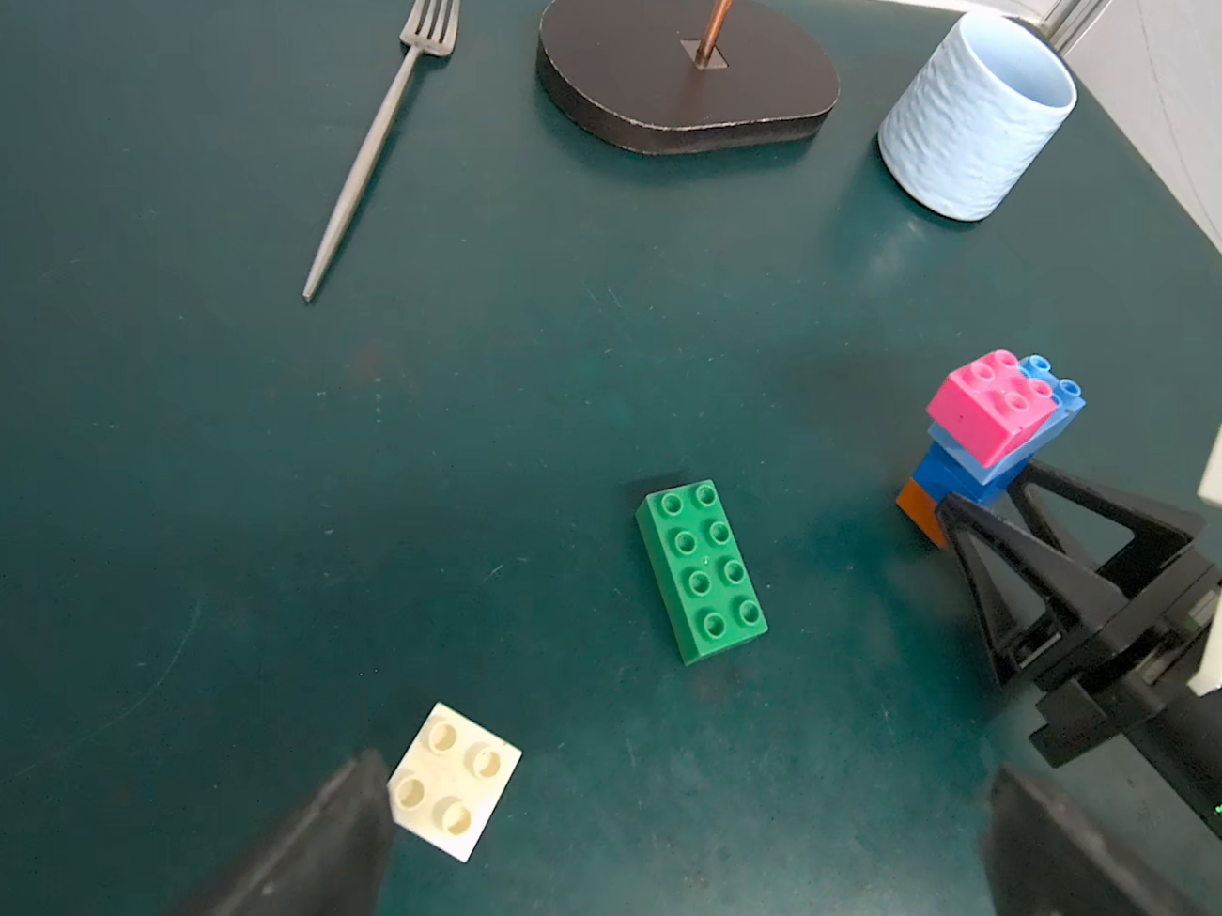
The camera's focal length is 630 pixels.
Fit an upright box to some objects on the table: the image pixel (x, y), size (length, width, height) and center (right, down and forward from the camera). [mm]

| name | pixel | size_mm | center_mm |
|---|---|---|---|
| green toy brick | [711, 602] | [62, 33, 22] | [35, 43, 254] |

